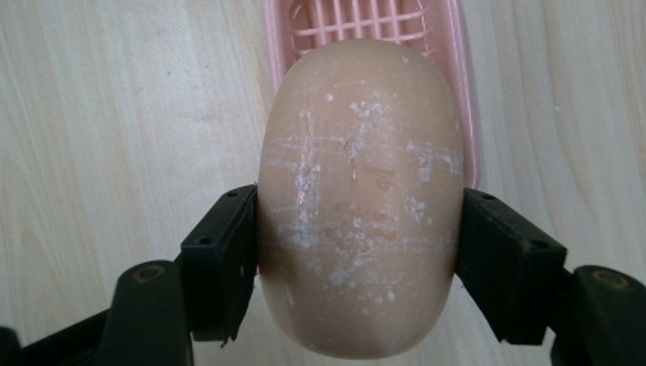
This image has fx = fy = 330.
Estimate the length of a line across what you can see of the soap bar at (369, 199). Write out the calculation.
Physical span: about 5.0 cm
Edge pixels: (258, 199), (460, 199)
Span in the image = 460 - 258 = 202 px
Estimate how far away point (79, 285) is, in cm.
18.8
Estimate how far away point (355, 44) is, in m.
0.082
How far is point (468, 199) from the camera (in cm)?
8.6
